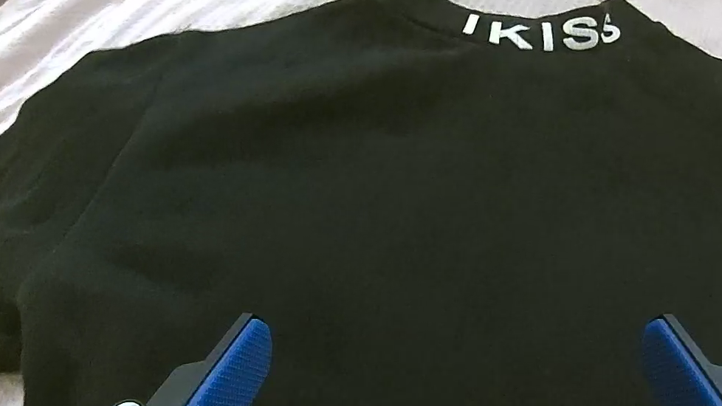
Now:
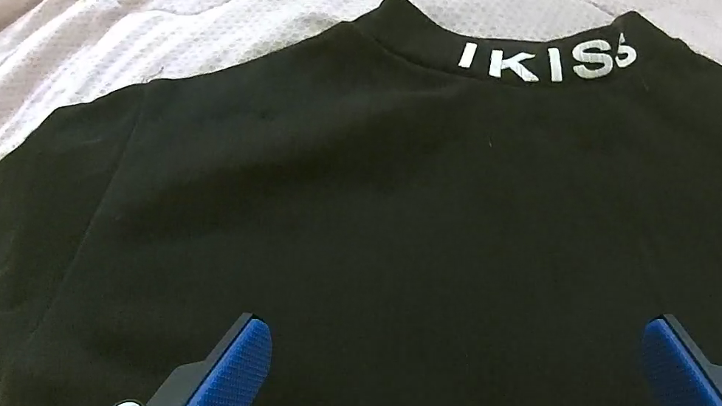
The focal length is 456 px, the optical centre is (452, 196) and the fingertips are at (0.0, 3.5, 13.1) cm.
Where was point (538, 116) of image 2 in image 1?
[532, 78]
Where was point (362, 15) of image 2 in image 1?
out of view
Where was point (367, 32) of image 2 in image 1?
out of view
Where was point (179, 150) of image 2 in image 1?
[210, 89]
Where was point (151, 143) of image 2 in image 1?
[183, 84]
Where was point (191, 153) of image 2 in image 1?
[221, 92]
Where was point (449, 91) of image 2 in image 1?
[454, 52]
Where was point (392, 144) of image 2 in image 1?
[403, 92]
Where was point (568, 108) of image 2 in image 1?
[559, 73]
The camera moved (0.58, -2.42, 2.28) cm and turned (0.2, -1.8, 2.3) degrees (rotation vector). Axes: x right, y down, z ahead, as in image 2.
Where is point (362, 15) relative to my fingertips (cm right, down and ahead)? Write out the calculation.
In image 1: out of view, so can't triangulate
Depth ~ 20.3 cm
Right of the camera ~ -4.3 cm
Down from the camera ~ -8.6 cm
Offset = (right, down, depth) - fingertips = (-4.3, -8.6, 20.3) - (0.0, 3.5, 13.1) = (-4.3, -12.1, 7.2) cm
Is that point where the fingertips would close? no
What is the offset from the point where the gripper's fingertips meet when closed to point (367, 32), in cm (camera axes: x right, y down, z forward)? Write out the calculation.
In image 1: out of view, so can't triangulate
Depth ~ 19.6 cm
Right of the camera ~ -3.9 cm
Down from the camera ~ -7.5 cm
Offset = (right, down, depth) - fingertips = (-3.9, -7.5, 19.6) - (0.0, 3.5, 13.1) = (-3.9, -11.0, 6.5) cm
Is that point where the fingertips would close? no
